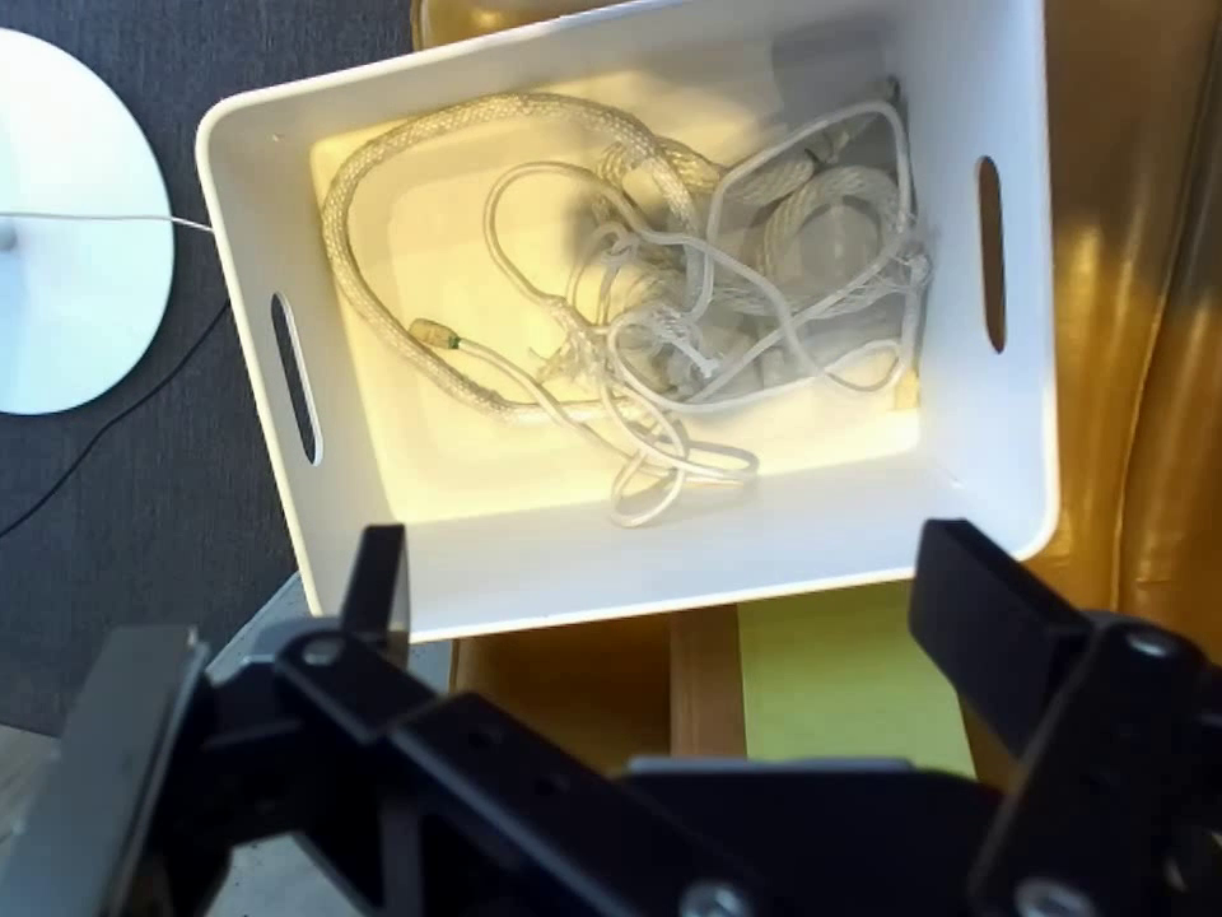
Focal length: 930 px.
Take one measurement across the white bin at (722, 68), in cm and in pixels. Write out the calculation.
Physical span ~ 39.3 cm
Edges: (246, 359), (1050, 254)
Apparent span = sqrt((1050 - 246)**2 + (359 - 254)**2) = 811 px
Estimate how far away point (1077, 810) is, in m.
0.08
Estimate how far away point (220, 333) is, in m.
1.39
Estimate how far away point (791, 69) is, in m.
0.56
